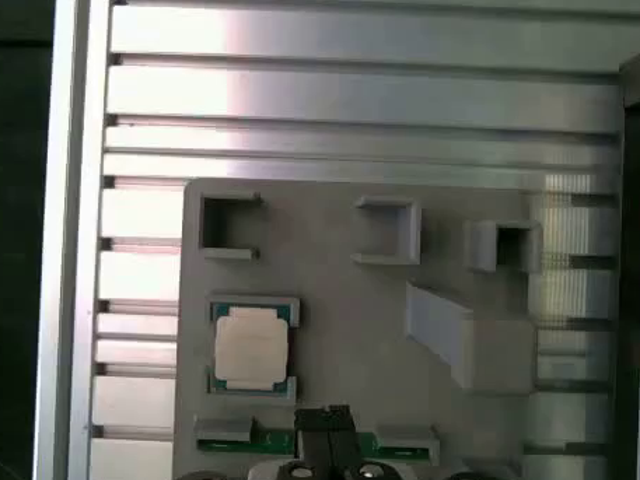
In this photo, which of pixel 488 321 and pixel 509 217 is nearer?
pixel 488 321

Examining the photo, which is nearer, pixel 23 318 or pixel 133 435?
pixel 133 435

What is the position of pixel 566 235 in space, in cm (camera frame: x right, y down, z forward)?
(15.7, -0.3, 36.3)

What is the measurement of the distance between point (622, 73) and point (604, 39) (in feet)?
0.097

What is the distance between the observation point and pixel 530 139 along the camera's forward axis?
362 millimetres

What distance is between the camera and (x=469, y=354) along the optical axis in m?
0.213

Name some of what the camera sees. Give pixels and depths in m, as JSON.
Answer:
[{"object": "green strip", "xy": [269, 442], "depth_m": 0.339}, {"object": "grey fixture plate", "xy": [336, 308], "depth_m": 0.349}, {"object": "cpu", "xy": [254, 344], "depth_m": 0.332}]

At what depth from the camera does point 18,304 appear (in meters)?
1.180

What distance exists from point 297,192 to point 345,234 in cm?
4.0

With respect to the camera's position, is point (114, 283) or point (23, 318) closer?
point (114, 283)

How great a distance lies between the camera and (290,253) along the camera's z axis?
0.348m

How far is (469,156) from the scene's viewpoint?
0.359 metres

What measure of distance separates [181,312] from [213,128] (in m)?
0.119

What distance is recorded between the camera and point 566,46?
0.360m

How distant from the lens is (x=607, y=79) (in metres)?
0.365

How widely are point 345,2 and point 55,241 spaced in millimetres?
242

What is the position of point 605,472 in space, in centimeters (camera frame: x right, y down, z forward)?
(18.2, 14.8, 36.9)

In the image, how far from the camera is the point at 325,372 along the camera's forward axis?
350 mm
